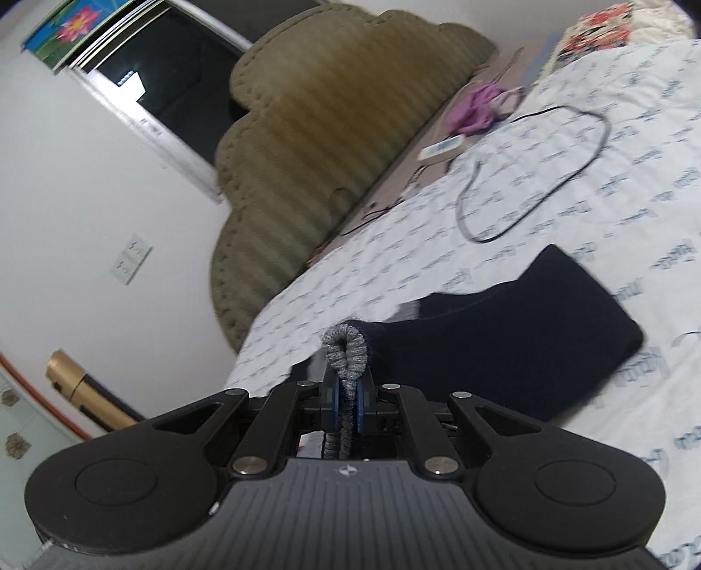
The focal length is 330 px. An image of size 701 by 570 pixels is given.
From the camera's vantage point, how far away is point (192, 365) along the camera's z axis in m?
1.09

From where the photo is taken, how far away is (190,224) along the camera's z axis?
1062 millimetres

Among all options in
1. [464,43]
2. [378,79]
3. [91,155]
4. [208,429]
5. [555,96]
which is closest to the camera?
[208,429]

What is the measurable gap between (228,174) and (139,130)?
1.440 feet

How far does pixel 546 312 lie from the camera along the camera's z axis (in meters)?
0.23

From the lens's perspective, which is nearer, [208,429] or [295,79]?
[208,429]

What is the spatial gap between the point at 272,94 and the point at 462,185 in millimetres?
909

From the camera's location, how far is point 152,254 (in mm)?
1022

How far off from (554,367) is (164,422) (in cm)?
23.3

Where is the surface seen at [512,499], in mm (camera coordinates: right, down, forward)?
(29, 37, 44)

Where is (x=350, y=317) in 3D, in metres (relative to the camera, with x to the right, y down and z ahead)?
(0.008, 0.038, 0.524)

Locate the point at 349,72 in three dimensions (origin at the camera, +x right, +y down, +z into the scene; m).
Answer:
(0.014, -0.922, 1.136)

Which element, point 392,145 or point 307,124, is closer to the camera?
point 307,124

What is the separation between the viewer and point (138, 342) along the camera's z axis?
1.02 m

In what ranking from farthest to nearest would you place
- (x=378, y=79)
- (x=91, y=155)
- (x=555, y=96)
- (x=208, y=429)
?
(x=378, y=79) > (x=91, y=155) > (x=555, y=96) > (x=208, y=429)

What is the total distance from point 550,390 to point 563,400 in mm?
12

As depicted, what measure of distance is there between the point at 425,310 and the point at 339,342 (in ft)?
0.88

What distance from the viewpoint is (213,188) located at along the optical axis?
1084 mm

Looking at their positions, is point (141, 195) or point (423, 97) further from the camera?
point (423, 97)

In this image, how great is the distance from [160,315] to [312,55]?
1186 millimetres

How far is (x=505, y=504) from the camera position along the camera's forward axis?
4.3cm

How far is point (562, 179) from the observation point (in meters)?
0.32

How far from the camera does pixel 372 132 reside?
120.0cm
